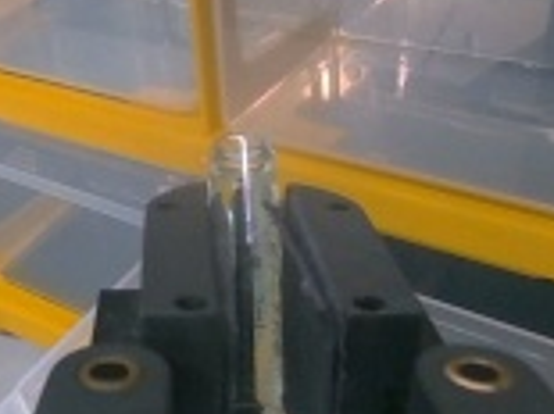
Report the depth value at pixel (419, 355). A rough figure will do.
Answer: Somewhere near 3 in.
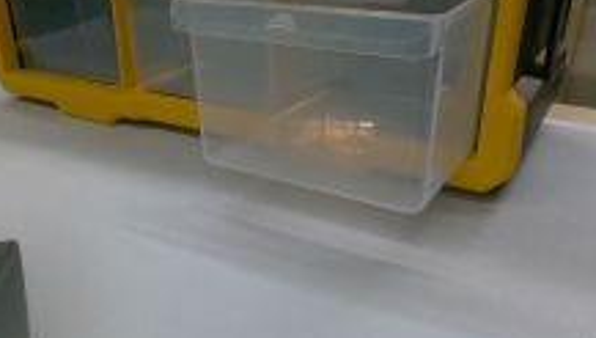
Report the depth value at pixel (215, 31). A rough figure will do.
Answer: Somewhere near 10 in.
